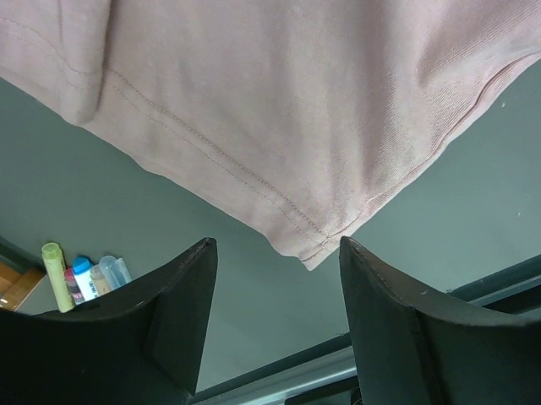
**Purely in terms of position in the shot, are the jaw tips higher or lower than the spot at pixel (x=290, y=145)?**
lower

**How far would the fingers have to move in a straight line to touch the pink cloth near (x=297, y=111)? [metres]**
0.061

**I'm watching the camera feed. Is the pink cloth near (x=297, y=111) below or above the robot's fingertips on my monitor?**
above

